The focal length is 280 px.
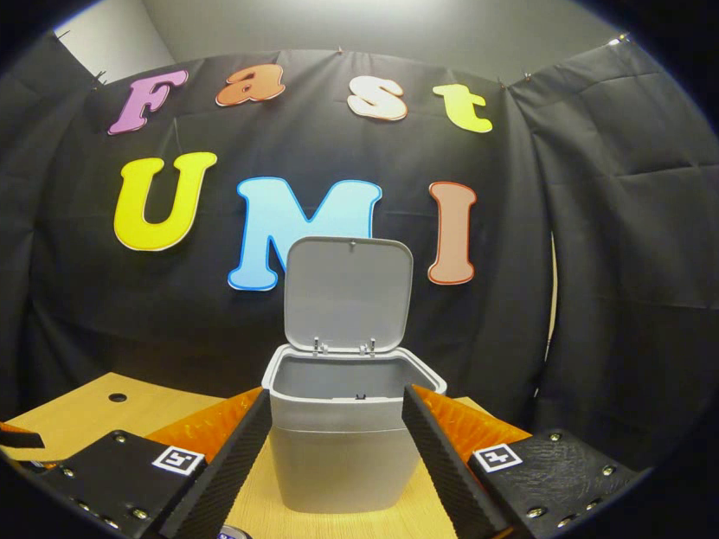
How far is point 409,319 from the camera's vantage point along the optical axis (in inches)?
26.33

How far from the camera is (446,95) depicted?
2.335 feet

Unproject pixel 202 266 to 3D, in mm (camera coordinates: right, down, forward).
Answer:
(-369, -11, 570)

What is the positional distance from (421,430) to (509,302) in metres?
0.715

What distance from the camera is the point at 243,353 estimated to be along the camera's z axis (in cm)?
59.8

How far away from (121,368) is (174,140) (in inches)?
30.63

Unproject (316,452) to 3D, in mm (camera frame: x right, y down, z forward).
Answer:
(-40, 216, 225)

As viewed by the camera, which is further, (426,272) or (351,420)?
(426,272)

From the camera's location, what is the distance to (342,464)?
0.753 feet

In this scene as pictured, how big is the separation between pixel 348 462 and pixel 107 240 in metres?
0.801

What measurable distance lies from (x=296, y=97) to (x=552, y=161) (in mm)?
804

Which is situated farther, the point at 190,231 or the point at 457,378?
the point at 457,378

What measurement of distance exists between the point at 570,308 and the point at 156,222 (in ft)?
3.706

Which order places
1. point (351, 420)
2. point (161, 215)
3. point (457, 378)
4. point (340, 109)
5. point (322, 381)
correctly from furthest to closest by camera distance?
point (457, 378)
point (340, 109)
point (161, 215)
point (322, 381)
point (351, 420)

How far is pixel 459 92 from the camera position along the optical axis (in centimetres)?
72.2

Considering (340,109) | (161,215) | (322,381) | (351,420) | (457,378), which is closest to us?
(351,420)

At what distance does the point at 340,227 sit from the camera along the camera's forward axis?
605 millimetres

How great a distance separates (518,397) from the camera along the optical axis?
2.237 ft

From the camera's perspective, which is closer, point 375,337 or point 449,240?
point 375,337

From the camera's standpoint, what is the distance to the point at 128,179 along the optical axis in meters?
0.523

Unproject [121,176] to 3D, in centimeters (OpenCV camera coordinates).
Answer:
(-67.0, -31.0, 52.0)

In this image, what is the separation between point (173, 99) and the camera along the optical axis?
1.859 ft

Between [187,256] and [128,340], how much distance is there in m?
0.346
